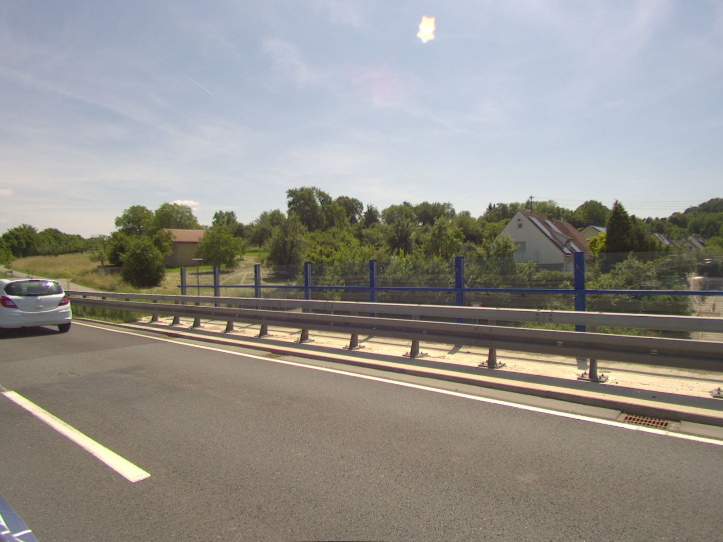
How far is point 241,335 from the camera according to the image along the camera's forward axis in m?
11.4

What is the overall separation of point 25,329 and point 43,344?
1739mm

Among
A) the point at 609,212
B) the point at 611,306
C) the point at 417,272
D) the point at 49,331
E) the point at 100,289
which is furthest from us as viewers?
the point at 609,212

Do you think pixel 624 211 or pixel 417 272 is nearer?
pixel 417 272

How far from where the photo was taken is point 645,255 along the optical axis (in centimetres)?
4778

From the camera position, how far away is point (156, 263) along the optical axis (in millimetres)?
47516

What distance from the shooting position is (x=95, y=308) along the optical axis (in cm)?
1081

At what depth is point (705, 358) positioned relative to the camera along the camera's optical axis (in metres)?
4.93

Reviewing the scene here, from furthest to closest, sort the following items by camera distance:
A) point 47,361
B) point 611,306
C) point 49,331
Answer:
1. point 611,306
2. point 49,331
3. point 47,361

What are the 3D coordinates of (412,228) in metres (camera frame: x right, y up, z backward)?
(7.01, 5.70, -63.09)

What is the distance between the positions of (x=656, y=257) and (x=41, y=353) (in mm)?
54136

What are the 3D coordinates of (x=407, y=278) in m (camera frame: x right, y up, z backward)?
(3.19, -0.48, -31.37)

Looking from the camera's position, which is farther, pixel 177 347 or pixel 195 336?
pixel 195 336

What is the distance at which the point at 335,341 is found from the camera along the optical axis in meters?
9.74

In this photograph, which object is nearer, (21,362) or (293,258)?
(21,362)

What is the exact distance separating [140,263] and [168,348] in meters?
41.7

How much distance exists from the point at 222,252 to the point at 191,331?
55.6m

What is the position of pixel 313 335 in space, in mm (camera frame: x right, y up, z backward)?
(-909, -1204, -8562)

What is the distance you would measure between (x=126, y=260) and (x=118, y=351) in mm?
50227

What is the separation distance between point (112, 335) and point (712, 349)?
13.7 m

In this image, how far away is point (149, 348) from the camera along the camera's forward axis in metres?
10.3

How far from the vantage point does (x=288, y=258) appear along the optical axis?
57.3 m

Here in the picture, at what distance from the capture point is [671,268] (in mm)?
41387
